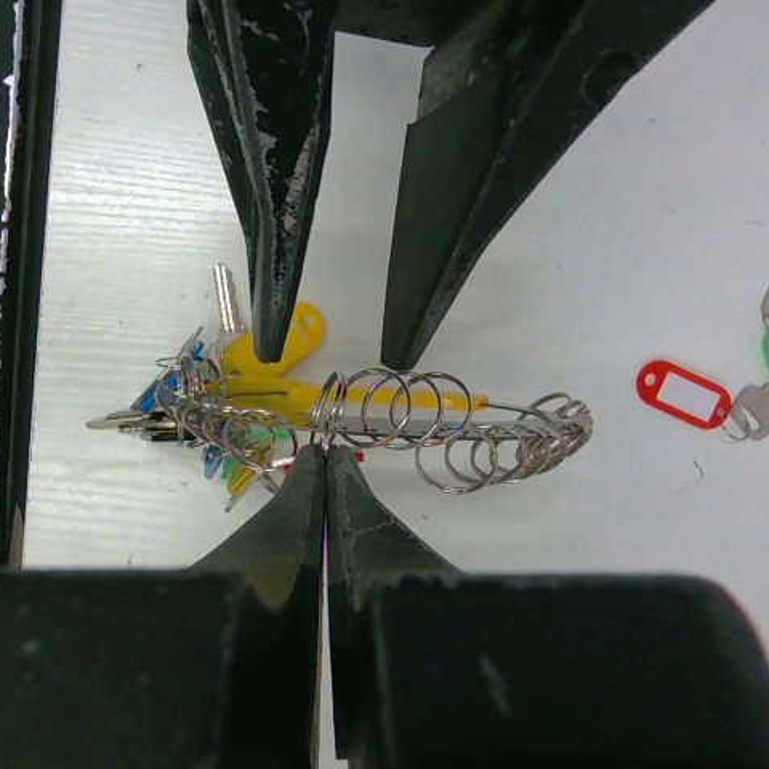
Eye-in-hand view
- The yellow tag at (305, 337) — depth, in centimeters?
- 26.6 centimeters
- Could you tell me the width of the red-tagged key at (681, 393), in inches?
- 0.9 inches
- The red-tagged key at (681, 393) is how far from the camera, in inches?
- 11.5 inches
